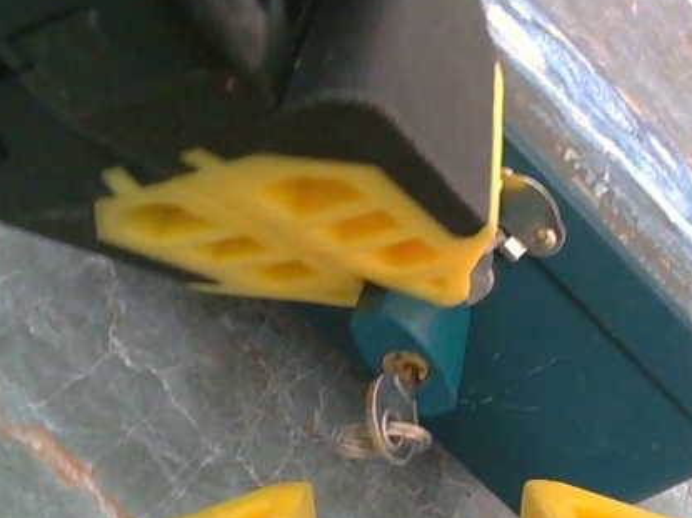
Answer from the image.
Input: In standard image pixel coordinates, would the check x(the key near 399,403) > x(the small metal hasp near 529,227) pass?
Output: no
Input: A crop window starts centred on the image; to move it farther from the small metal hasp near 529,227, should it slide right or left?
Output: left
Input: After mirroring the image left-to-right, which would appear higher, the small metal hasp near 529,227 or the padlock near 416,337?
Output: the small metal hasp
